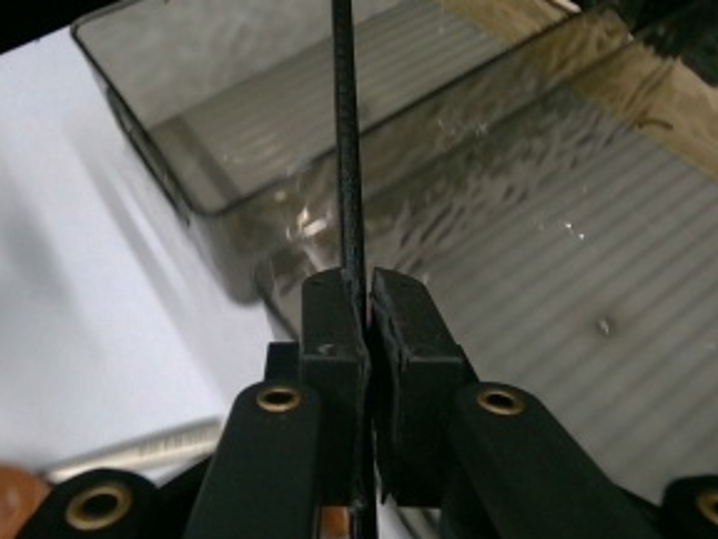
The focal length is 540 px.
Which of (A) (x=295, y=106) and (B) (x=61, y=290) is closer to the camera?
(B) (x=61, y=290)

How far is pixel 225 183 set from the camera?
30.7cm

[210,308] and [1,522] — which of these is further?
[210,308]

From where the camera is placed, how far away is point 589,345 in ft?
0.822

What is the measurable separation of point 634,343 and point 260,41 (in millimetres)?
272

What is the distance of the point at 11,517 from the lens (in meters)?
0.193

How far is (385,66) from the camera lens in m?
0.355

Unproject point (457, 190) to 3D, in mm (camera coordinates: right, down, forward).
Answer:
(42, -34, 243)

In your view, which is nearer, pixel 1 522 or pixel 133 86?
pixel 1 522

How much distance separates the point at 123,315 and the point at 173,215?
2.54 inches

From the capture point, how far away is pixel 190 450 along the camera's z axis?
0.224m

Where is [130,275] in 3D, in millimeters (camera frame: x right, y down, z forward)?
(-120, 3, 274)

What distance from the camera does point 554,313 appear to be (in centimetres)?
26.0

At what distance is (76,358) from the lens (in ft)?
0.819

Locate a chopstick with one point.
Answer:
[347, 133]

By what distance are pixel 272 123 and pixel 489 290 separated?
0.545 ft

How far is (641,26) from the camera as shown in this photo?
1.001 ft
